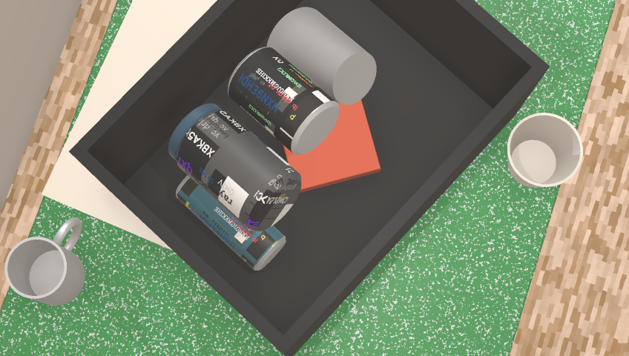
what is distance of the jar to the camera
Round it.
4 ft

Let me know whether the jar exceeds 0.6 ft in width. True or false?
false

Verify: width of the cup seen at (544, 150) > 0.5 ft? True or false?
false

